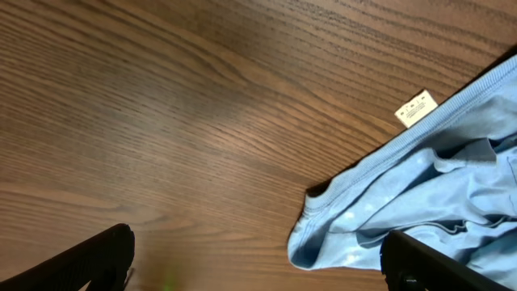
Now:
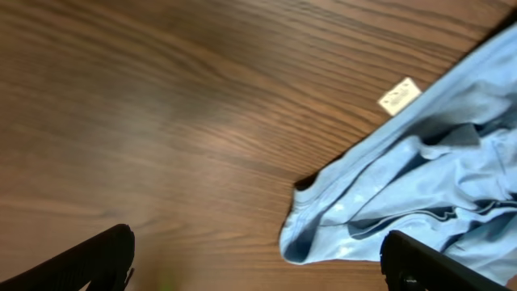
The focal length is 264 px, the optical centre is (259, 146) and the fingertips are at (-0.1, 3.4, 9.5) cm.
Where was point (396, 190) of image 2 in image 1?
[407, 201]
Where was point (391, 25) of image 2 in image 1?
[415, 38]
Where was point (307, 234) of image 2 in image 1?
[315, 240]
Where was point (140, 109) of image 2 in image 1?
[163, 107]
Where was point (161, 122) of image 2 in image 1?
[182, 121]
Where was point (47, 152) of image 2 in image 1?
[69, 145]
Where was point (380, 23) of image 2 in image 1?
[404, 36]
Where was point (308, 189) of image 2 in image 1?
[321, 196]
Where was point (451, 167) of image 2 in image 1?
[464, 181]
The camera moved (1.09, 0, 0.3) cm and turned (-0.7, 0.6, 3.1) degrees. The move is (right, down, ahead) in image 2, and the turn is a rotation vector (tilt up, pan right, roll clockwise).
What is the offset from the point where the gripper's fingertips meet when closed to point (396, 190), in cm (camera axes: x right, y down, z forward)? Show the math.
In image 1: (407, 201)
Lens distortion: small
Corrected for the turn = (407, 201) rotated by (0.7, -0.6, -3.1) degrees = (406, 189)
Parallax in x = 406 − 396 = 10 px
Pixels from centre = 406 − 259 = 147 px
Depth = (focal length × move right − pixels from centre × move ahead) / parallax = (264 × 1.09 − 147 × 0.3) / 10 = (287.76 − 44.1) / 10 = 243.66 / 10 = 24.4 cm
Right of the camera = (x − centre x) × depth / focal length = (396 − 259) × 24.4 / 264 = 12.7 cm
Down from the camera = (y − centre y) × depth / focal length = (190 − 146) × 24.4 / 264 = 4.1 cm
Offset = (right, down, depth) − fingertips = (12.7, 4.1, 24.4) − (-0.1, 3.4, 9.5) = (12.8, 0.7, 14.9) cm
Would closing now pinch that exact spot? no
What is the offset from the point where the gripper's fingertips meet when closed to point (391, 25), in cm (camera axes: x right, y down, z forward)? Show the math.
In image 1: (415, 38)
Lens distortion: small
Corrected for the turn = (415, 38) rotated by (0.7, -0.6, -3.1) degrees = (406, 27)
Parallax in x = 406 − 391 = 15 px
Pixels from centre = 406 − 259 = 147 px
Depth = (focal length × move right − pixels from centre × move ahead) / parallax = (264 × 1.09 − 147 × 0.3) / 15 = (287.76 − 44.1) / 15 = 243.66 / 15 = 16.2 cm
Right of the camera ≈ 8.2 cm
Down from the camera ≈ -7.6 cm
Offset = (right, down, depth) − fingertips = (8.2, -7.6, 16.2) − (-0.1, 3.4, 9.5) = (8.3, -11.0, 6.7) cm
Would closing now pinch that exact spot? no
